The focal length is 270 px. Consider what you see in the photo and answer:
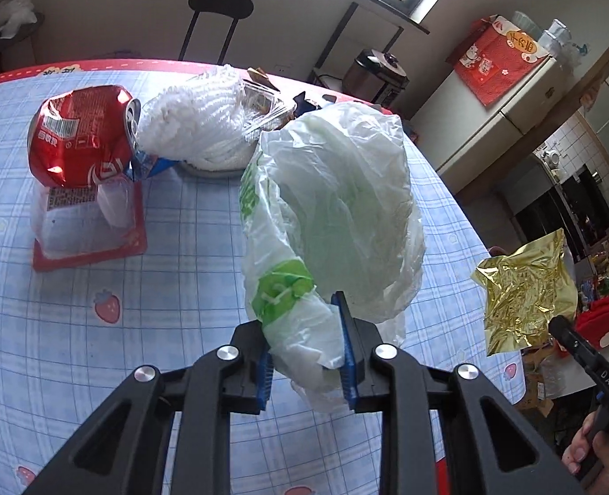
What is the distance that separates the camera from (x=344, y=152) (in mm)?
124

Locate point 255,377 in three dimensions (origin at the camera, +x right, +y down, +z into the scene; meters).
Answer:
(-0.014, 0.039, 0.074)

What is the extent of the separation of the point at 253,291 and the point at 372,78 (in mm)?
1194

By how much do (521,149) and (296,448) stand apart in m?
2.161

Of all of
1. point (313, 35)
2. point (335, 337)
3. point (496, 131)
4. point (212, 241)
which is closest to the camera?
point (335, 337)

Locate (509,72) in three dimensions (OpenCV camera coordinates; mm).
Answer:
(1114, -927, 921)

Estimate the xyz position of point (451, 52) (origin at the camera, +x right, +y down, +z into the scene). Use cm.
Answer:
(94.8, -123.8, 122.1)

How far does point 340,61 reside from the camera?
47.65 inches

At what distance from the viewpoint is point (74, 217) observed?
0.189 m

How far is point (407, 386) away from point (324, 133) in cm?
11.7

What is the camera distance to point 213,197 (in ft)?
0.884

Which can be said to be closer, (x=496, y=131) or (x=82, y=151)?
(x=82, y=151)

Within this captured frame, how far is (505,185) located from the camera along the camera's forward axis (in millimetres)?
2551

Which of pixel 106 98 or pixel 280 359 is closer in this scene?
pixel 280 359

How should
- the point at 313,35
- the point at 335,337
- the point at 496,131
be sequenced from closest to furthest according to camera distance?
1. the point at 335,337
2. the point at 313,35
3. the point at 496,131

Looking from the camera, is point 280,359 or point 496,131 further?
point 496,131

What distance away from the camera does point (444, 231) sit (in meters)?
0.406

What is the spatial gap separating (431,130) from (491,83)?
0.534 meters

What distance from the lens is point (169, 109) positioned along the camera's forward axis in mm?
138

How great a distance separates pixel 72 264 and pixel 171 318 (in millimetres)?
107

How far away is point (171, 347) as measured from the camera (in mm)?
191

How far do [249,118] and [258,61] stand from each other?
46.01 inches

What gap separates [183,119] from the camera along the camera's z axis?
0.481ft
